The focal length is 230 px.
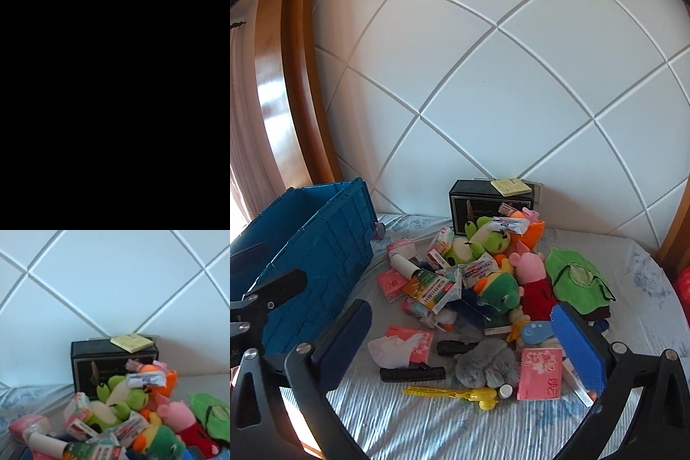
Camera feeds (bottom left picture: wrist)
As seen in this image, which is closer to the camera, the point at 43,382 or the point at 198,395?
the point at 198,395

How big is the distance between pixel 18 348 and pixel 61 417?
1.013 ft

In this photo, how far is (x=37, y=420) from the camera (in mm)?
574

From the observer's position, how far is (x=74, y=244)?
26.75 inches

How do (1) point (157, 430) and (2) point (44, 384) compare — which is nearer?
(1) point (157, 430)

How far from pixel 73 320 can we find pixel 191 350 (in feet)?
1.561

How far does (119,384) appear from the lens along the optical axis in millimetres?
653

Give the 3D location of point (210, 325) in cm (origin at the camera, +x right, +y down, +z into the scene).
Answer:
(37.5, -8.6, 86.2)

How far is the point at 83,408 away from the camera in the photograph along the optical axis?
57.3 cm

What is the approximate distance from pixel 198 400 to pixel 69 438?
0.374m

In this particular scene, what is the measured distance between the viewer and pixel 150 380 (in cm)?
59.9

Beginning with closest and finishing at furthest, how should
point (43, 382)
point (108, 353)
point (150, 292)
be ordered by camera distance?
point (108, 353)
point (150, 292)
point (43, 382)

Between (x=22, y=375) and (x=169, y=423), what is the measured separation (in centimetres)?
58.8

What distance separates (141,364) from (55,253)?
0.448 metres

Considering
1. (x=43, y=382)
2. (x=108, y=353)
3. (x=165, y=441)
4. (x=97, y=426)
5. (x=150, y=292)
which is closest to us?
(x=165, y=441)

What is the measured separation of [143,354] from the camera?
725 mm

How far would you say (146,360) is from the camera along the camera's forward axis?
2.397 feet

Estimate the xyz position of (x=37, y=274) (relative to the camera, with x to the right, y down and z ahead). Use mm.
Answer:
(-246, -236, 705)

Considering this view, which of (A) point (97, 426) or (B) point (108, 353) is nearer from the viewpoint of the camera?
(A) point (97, 426)

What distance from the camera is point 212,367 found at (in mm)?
951

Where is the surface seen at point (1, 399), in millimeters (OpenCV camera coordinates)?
(-436, 193, 794)

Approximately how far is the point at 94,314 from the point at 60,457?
47.9cm

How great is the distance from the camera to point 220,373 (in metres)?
0.945
